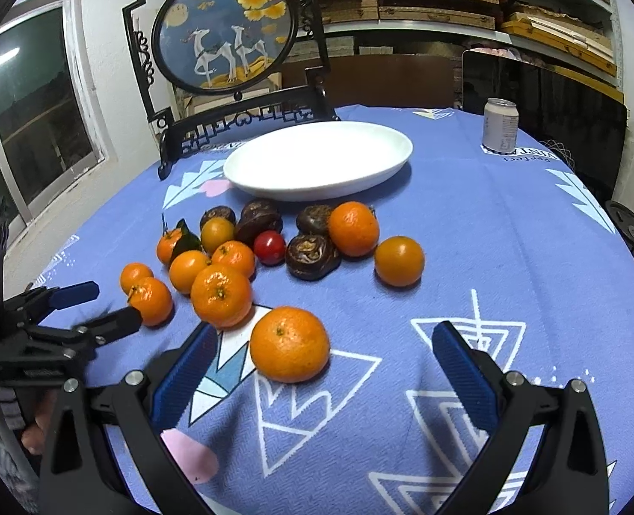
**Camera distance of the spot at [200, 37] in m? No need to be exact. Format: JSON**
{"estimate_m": 0.35}

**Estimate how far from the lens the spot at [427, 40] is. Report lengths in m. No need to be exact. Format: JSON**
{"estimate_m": 0.81}

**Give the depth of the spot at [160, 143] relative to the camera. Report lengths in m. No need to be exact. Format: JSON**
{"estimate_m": 0.44}

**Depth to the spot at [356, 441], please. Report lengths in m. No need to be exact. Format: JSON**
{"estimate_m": 0.12}

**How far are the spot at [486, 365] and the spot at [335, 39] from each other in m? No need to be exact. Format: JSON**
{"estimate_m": 1.35}

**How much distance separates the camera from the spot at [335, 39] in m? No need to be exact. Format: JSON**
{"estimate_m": 0.91}

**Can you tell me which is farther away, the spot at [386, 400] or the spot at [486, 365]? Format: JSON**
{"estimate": "spot at [386, 400]"}

